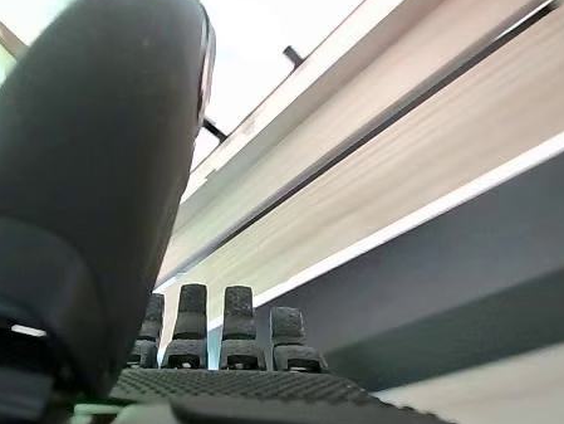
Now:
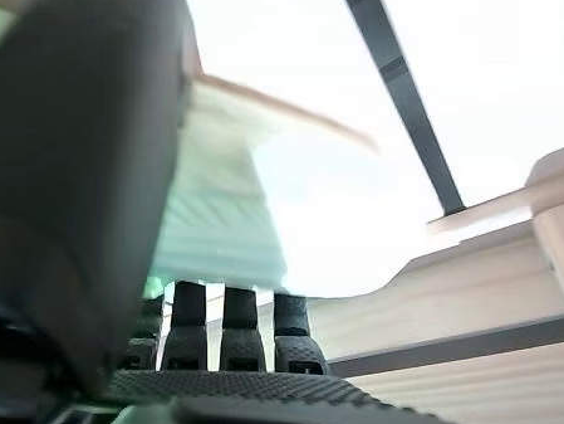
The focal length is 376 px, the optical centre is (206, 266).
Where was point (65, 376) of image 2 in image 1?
on the gripper
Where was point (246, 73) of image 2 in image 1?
out of view
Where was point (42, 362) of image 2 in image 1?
on the gripper
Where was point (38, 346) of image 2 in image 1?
on the gripper
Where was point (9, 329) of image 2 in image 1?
on the gripper
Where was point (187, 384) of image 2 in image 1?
on the gripper
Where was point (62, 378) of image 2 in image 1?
on the gripper
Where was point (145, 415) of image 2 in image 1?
on the gripper
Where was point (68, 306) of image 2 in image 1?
on the gripper
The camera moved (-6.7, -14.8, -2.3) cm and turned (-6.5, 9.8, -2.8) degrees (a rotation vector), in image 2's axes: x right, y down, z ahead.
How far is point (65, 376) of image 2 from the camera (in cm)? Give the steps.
In image 1: it moves with the camera, so can't triangulate
Depth by eye ≈ 5.7 cm
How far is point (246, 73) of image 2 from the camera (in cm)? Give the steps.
In image 1: out of view, so can't triangulate
Depth by eye ≈ 15.4 cm
